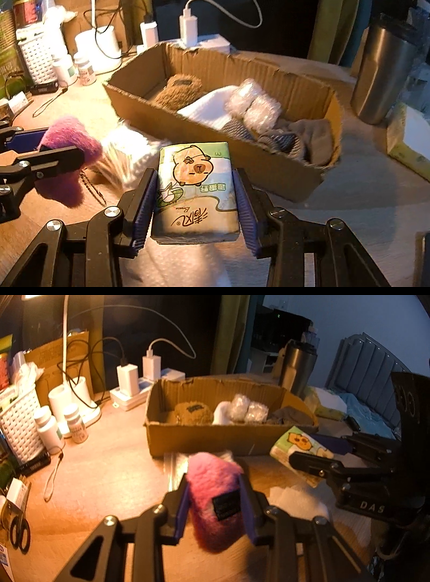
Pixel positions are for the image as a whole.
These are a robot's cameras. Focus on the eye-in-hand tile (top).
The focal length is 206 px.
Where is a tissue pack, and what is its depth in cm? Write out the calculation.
Position in the image: (194, 187)
Edges: (157, 196), (235, 191)
Size in pixels = sqrt((235 - 157)**2 + (196 - 191)**2) = 78 px
Actual size ~ 4.2 cm
Depth = focal length * actual size / size in pixels = 206 * 4.2 / 78 = 11.1 cm
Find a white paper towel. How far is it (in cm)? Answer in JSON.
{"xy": [177, 278], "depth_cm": 12.0}
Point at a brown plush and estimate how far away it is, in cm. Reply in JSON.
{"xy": [177, 94], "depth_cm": 25.1}
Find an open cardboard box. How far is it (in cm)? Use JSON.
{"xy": [290, 174], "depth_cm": 14.6}
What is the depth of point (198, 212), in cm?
9.6
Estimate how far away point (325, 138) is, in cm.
16.7
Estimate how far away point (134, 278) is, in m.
0.125
